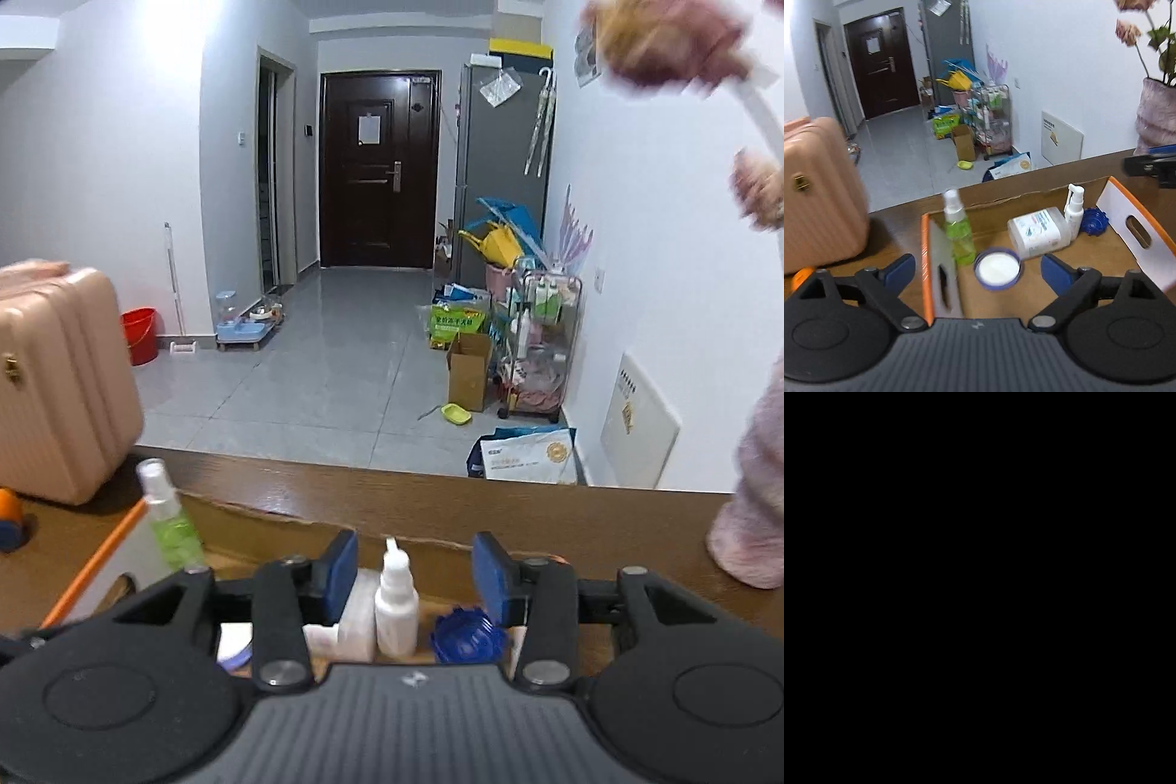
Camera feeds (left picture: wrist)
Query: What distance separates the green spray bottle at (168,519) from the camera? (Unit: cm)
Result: It's about 28.2 cm away.
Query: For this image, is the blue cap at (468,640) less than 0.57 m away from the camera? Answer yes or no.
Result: yes
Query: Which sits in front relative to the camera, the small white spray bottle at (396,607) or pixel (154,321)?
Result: It's the small white spray bottle at (396,607).
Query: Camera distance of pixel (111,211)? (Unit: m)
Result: Looks like 2.325 m.
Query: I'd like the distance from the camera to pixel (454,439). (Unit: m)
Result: Around 1.874 m.
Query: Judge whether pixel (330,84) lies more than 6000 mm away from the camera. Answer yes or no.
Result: no
